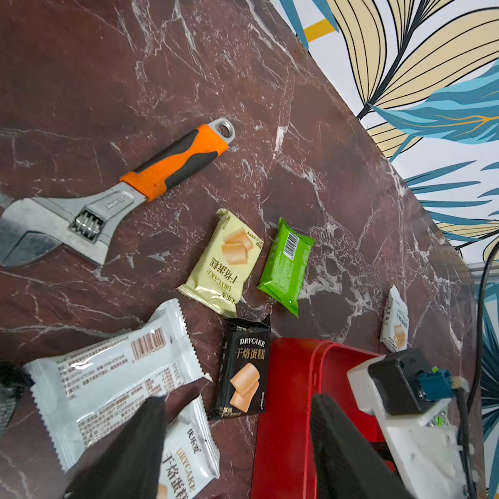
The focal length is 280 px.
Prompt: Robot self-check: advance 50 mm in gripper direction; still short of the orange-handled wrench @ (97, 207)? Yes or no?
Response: Yes

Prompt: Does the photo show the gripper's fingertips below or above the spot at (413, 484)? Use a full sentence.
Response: The gripper's fingertips appear above the spot at (413, 484) in the photo.

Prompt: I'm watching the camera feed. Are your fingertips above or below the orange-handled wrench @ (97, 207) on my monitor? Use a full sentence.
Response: In the photo, the fingertips are below the orange-handled wrench @ (97, 207).

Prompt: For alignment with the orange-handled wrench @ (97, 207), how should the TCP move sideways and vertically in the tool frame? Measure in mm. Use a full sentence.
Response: For a straight-on approach to the orange-handled wrench @ (97, 207), shift the end effector 90 mm to the left and 28 mm up.

